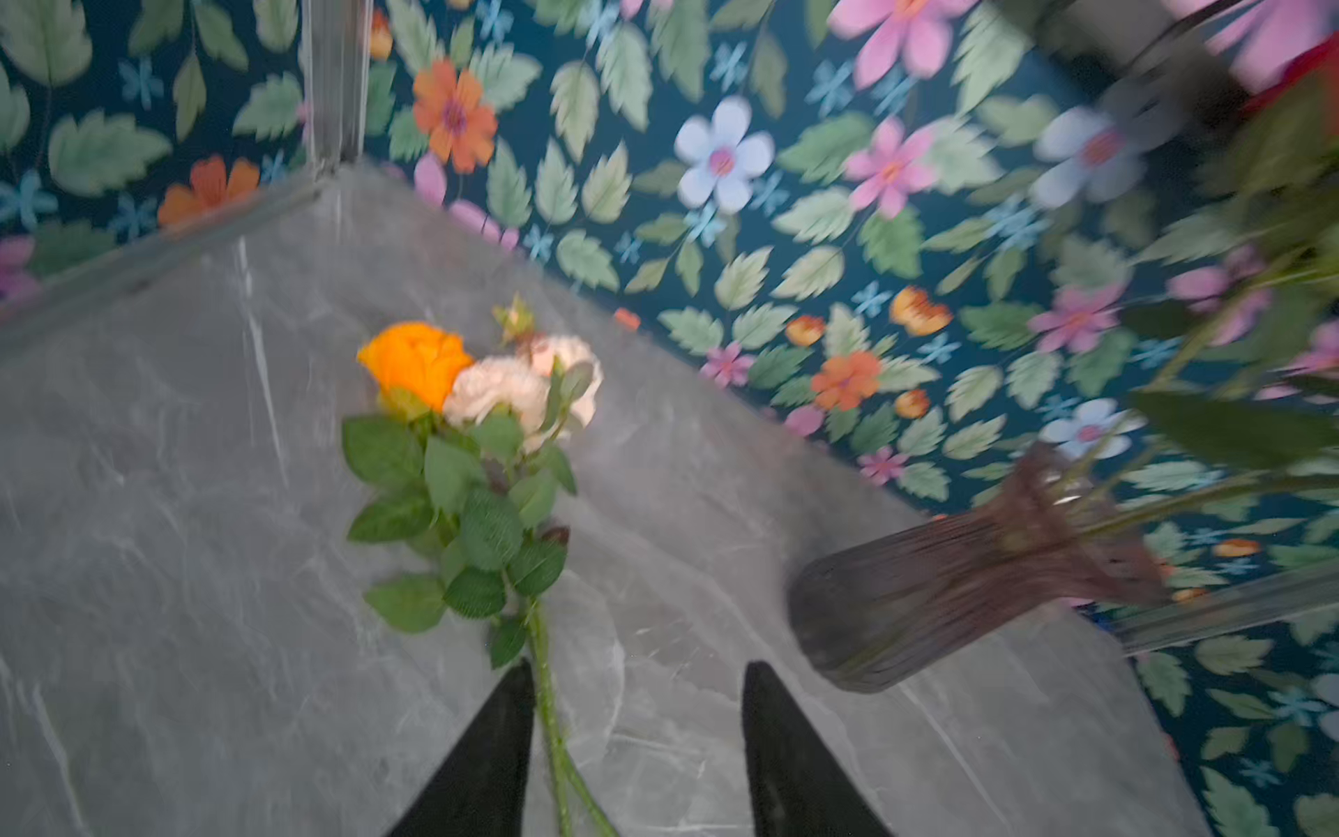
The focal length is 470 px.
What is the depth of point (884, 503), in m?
0.586
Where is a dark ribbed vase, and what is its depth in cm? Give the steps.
Location: (890, 602)
Opposite edges: (790, 619), (1075, 530)
Span in the image = sqrt((1075 - 790)^2 + (619 - 530)^2) = 299 px
Real span ≈ 20.9 cm
Distance = focal length * real span / span in the image = 470 * 20.9 / 299 = 32.9 cm
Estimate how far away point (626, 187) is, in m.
0.456
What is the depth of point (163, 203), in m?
0.358
